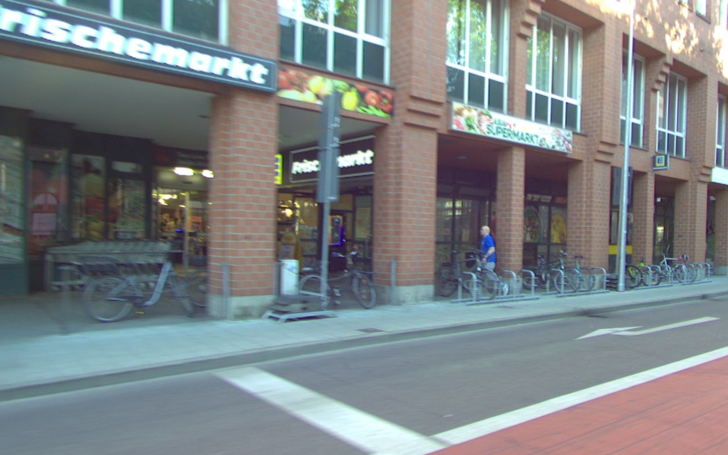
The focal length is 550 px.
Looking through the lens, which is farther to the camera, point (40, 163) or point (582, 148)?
point (582, 148)

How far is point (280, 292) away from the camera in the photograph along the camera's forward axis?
1012cm

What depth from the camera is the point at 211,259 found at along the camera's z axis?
31.0 feet

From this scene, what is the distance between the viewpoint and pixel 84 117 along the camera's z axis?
11.6m

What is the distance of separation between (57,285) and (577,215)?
1372cm

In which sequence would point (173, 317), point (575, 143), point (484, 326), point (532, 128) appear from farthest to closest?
point (575, 143) > point (532, 128) > point (484, 326) > point (173, 317)

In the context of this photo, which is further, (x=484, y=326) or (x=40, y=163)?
(x=40, y=163)

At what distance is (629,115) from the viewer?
50.9ft

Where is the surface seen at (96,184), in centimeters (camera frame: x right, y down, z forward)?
(-644, -99, 1338)

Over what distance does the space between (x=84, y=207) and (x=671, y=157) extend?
1877 centimetres

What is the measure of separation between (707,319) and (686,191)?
1169 centimetres

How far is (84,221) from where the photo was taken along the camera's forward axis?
520 inches

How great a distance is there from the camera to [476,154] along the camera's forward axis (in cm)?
1583

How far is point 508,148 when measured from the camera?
14059 mm

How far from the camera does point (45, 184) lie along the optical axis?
11.9m

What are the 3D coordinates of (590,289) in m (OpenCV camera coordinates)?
(6.05, 1.59, 14.53)

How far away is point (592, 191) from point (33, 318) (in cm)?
1412

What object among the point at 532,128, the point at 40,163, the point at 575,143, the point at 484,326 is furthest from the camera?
the point at 575,143

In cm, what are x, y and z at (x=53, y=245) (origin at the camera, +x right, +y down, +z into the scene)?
(-671, 38, 1196)

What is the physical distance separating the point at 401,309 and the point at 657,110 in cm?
1351

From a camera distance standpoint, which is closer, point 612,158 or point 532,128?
point 532,128

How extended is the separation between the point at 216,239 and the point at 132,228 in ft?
18.5

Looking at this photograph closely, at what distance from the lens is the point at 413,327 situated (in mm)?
8739
